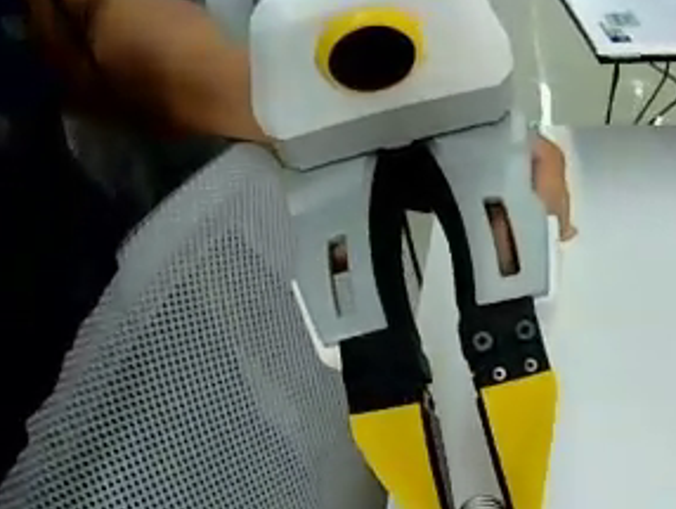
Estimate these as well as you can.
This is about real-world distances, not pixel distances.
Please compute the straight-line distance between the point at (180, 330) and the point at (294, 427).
0.088 m
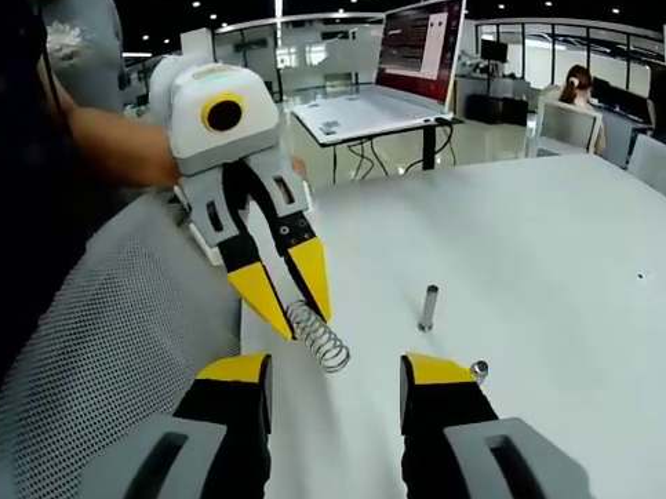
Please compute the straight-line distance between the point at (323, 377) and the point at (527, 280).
0.289 m
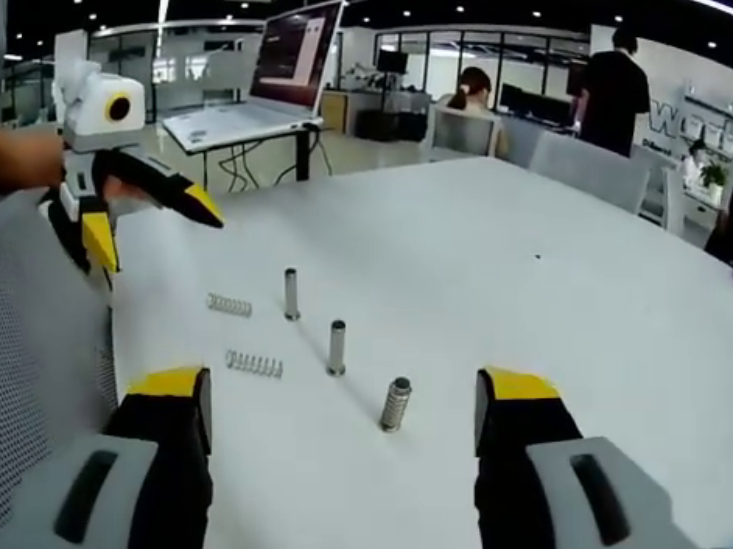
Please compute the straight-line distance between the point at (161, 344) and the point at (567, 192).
1.102 m
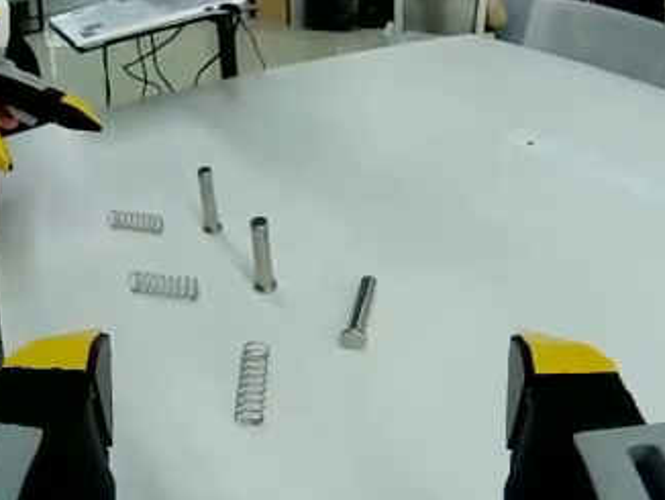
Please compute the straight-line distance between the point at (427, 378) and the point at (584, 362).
0.132 m
